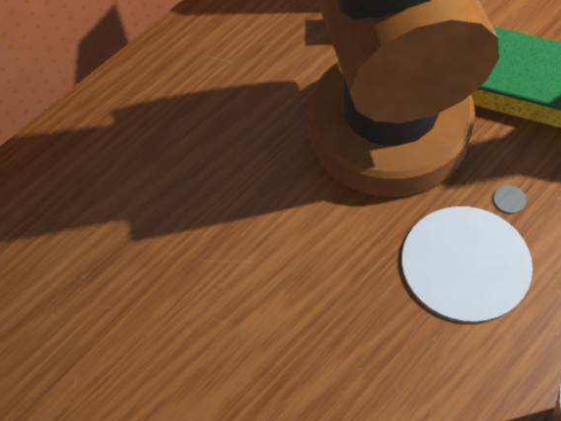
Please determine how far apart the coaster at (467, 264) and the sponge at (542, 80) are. Approx. 16.8 cm.
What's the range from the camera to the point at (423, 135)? Approx. 61.7 cm.
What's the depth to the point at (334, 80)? Approx. 64.9 cm.
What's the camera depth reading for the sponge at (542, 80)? Approx. 64.4 cm.
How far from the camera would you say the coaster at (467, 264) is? Approx. 59.7 cm.
